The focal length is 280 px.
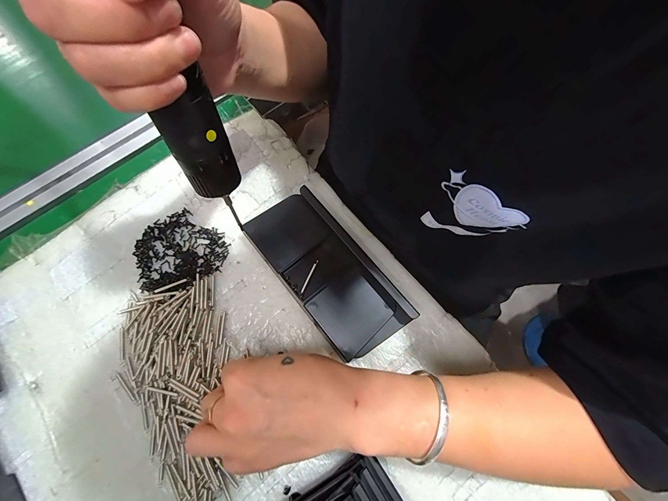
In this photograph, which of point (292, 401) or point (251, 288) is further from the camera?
point (251, 288)

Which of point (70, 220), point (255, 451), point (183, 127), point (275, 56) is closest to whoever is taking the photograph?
point (183, 127)

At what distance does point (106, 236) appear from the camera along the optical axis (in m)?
0.302

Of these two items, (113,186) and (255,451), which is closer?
(255,451)

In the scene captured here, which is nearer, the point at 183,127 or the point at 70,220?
the point at 183,127

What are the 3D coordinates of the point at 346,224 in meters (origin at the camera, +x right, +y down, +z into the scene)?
(0.014, -0.029, 0.306)

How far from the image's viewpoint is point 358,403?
0.176 metres

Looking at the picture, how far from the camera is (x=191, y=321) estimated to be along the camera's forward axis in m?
0.272

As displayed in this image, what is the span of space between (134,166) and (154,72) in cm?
27.3

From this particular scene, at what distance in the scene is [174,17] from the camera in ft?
0.378

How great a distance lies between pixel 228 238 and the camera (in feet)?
0.991

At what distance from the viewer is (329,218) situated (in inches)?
11.32

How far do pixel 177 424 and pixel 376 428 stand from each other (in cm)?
18.5

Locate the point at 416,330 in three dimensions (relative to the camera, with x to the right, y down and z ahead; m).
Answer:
(0.079, 0.077, 0.272)

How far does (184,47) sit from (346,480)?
0.282 meters

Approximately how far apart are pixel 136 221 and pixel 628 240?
0.403 metres

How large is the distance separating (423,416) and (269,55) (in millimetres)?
269

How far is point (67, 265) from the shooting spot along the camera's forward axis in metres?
0.291

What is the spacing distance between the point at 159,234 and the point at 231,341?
0.460 ft

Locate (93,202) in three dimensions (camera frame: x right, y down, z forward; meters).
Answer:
(-0.276, -0.055, 0.323)

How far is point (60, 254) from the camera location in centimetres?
29.6

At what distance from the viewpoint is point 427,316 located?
27.6cm

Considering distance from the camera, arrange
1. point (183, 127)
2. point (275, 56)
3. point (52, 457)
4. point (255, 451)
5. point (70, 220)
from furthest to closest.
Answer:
1. point (70, 220)
2. point (52, 457)
3. point (275, 56)
4. point (255, 451)
5. point (183, 127)
